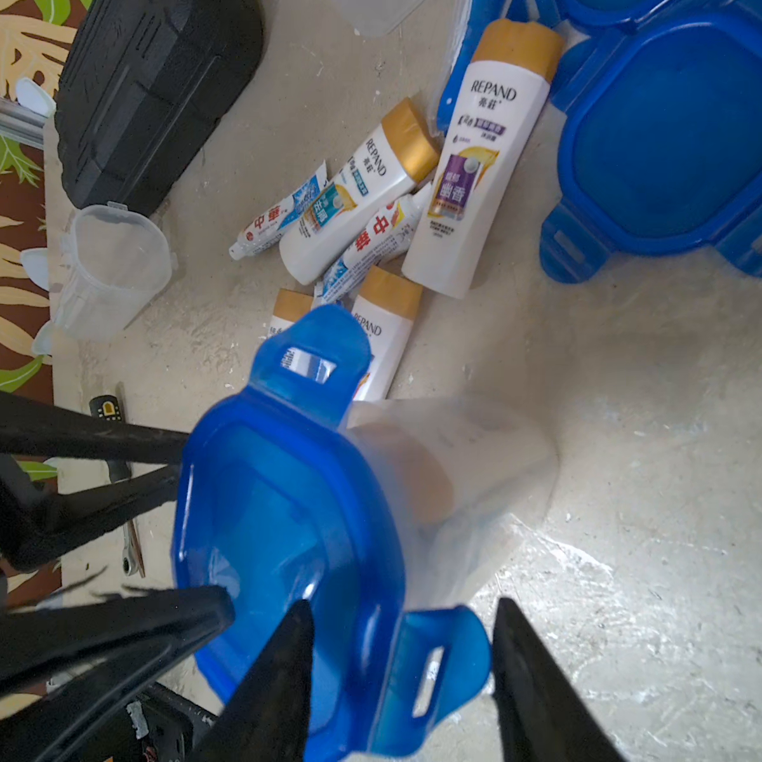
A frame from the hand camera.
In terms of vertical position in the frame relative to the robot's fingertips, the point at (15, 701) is further down.
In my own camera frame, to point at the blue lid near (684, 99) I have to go up.
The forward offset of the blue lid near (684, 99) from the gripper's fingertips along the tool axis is 13.7cm.
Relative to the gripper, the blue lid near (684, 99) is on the right.
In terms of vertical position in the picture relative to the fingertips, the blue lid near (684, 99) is further up.
